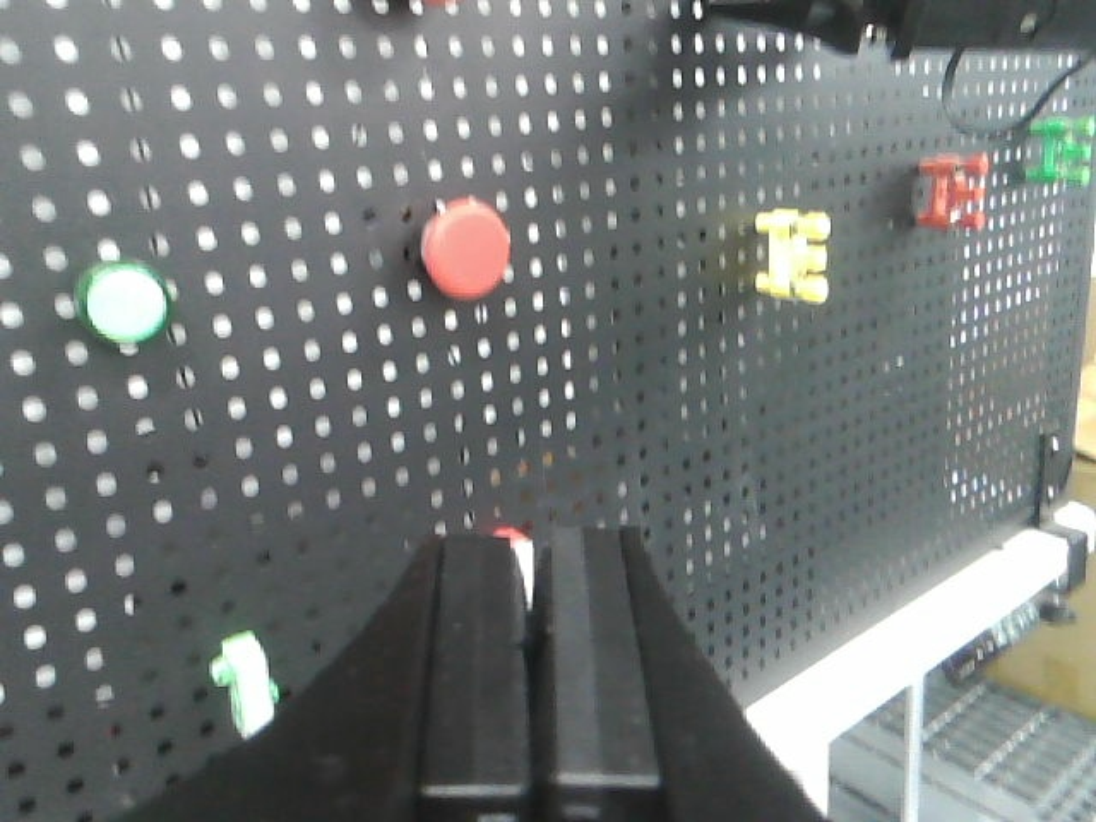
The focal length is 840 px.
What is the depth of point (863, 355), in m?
0.547
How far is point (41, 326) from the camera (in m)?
0.274
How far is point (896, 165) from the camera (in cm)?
52.8
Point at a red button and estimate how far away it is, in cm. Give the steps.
Position in the image: (466, 238)
Opposite edges: (433, 279), (501, 219)
Size in pixels = sqrt((501 - 433)**2 + (279 - 219)**2) = 91 px
Physical size ~ 3.8 cm
Distance = focal length * physical size / size in pixels = 840 * 3.8 / 91 = 35.1 cm
